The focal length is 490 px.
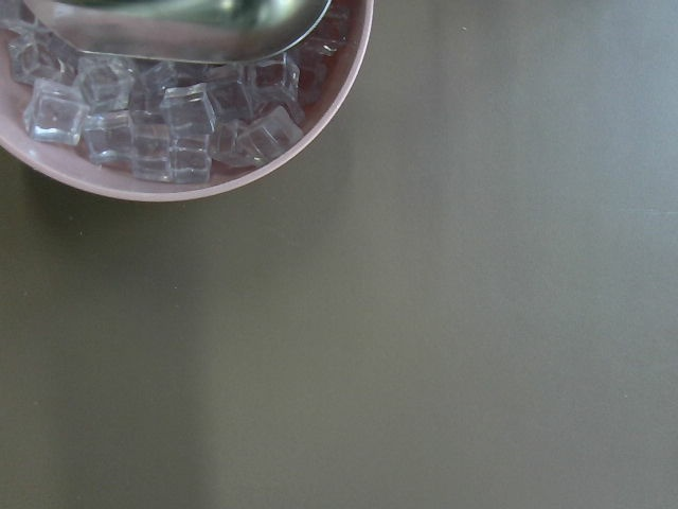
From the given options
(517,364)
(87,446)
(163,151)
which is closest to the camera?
(163,151)

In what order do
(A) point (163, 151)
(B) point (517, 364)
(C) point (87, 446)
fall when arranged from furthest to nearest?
(B) point (517, 364) > (C) point (87, 446) > (A) point (163, 151)

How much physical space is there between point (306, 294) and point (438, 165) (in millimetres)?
124

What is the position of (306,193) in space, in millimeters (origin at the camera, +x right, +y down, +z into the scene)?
(-22, -39, 322)

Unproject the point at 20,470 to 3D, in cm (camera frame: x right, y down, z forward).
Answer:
(-19.8, 13.4, 30.1)

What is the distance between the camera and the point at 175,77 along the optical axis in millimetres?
258

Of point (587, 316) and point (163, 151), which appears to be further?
point (587, 316)

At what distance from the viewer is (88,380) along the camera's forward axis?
1.004 ft

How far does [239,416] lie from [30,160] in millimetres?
192

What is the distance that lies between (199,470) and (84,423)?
7.8cm

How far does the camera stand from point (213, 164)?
0.873ft

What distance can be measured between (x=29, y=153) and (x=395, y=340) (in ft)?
0.762

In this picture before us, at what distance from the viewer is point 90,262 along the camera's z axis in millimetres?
306

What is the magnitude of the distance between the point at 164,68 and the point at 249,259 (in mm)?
123

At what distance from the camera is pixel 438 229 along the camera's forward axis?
33.2cm

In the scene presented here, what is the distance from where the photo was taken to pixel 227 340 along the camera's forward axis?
12.44 inches

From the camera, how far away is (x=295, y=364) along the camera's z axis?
0.321m

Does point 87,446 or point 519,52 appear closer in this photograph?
point 87,446

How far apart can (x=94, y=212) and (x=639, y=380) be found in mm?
387

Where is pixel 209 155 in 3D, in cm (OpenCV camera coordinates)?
(-7.1, -5.3, 26.4)

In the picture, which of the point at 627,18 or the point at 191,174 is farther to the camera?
the point at 627,18

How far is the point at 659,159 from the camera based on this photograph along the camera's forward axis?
351mm

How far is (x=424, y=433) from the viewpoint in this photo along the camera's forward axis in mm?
330
